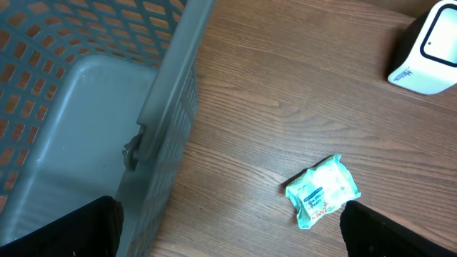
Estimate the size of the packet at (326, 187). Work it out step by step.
Real span ≈ 10.3 cm
Edge pixels: (294, 206), (350, 175)
Span in the image = √((350 - 294)² + (206 - 175)²) = 64 px
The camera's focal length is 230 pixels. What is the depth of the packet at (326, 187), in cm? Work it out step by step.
Distance from the camera = focal length · real span / span in the image = 230 · 10.3 / 64 = 37.0 cm
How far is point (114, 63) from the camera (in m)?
0.404
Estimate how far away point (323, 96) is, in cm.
41.8
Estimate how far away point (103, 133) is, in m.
0.385
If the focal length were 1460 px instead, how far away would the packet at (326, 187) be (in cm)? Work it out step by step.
Distance from the camera = focal length · real span / span in the image = 1460 · 10.3 / 64 = 235.0 cm
